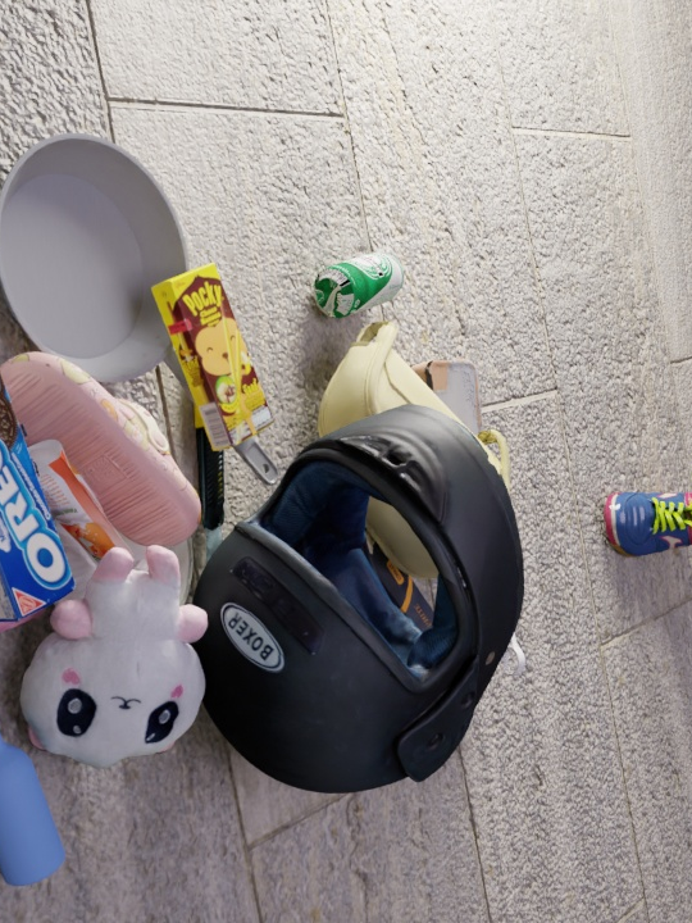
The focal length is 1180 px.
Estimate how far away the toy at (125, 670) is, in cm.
87.7
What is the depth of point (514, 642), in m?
1.254
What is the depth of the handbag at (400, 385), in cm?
114.7
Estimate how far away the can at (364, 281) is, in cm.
118.8
